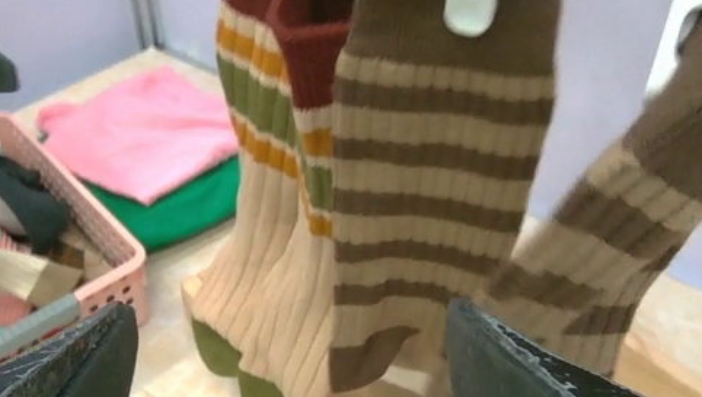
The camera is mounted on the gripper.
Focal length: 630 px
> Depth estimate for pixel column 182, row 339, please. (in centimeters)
About 52.4 centimeters
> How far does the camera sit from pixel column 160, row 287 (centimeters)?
About 56.7 centimeters
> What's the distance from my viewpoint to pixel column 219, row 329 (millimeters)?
About 437 millimeters
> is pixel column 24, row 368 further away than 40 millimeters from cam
Yes
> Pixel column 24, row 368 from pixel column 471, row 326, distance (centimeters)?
About 8.3 centimeters
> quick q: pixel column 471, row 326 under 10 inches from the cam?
Yes
